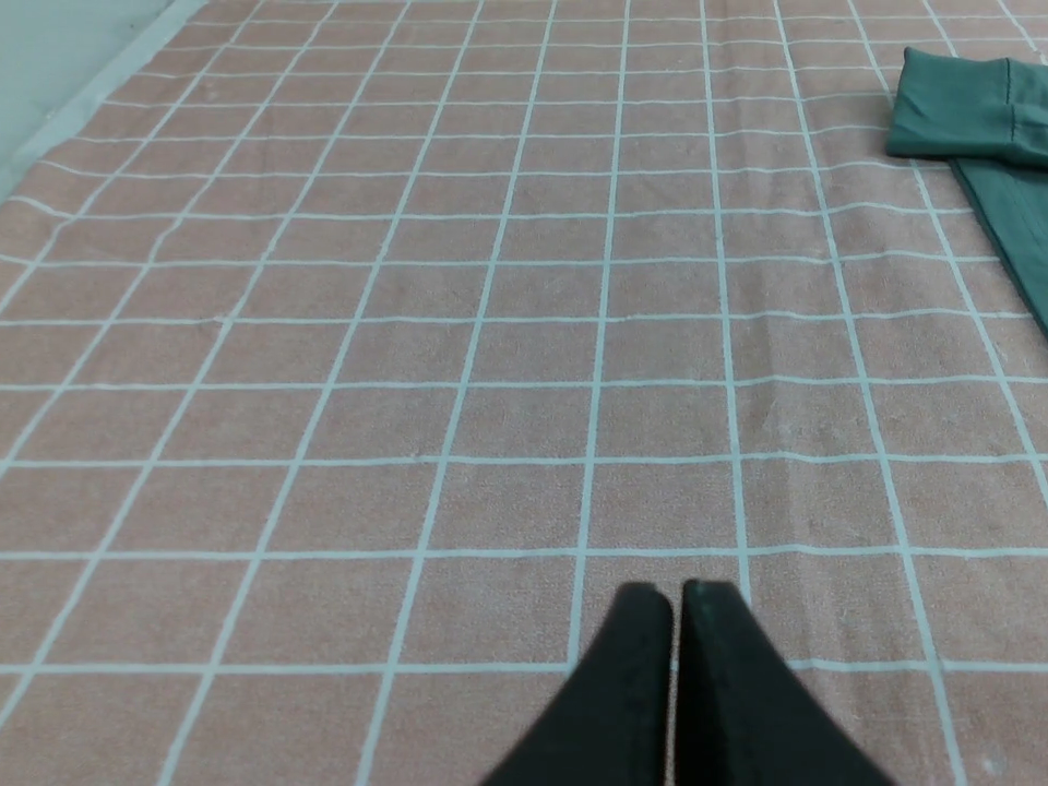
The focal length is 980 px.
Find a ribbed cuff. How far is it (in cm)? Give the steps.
Location: (954, 116)
Edge pixels: (895, 101), (1012, 115)
Apparent size = sqrt((1012 - 895)^2 + (115 - 101)^2) = 118 px
Physical size: about 5.6 cm
Depth = focal length * physical size / apparent size = 980 * 5.6 / 118 = 46.5 cm
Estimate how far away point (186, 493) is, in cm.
31.1
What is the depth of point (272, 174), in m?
0.471
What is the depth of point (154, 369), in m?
0.359
